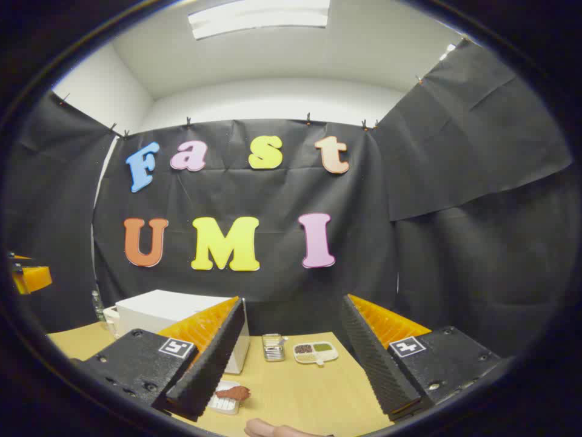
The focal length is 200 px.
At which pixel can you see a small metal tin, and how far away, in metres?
(273, 347), 0.577 metres

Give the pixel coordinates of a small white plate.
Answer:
(223,403)

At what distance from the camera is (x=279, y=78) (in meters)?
1.507

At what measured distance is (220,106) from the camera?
1.275 m

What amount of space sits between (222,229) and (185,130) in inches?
31.10

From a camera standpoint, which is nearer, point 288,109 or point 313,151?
point 313,151

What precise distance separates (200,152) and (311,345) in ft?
4.187

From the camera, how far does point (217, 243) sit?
0.930 metres

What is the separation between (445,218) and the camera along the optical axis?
1.925 ft

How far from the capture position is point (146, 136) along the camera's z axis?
34.94 inches

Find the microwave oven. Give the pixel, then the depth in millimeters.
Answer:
[156, 312], 425 millimeters

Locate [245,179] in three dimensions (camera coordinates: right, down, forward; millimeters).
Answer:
(-248, -243, 1017)

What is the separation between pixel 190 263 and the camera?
895 millimetres

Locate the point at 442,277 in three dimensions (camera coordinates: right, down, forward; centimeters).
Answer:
(61.8, 26.6, 57.1)

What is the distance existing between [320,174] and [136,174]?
1.092 meters

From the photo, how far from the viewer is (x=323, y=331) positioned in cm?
83.6

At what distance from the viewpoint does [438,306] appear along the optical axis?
548 mm

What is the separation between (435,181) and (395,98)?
1628 millimetres

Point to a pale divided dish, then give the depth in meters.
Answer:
(315, 351), 0.565 meters

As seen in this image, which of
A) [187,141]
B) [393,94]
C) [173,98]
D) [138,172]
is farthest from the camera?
[393,94]

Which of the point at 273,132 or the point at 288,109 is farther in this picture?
the point at 288,109
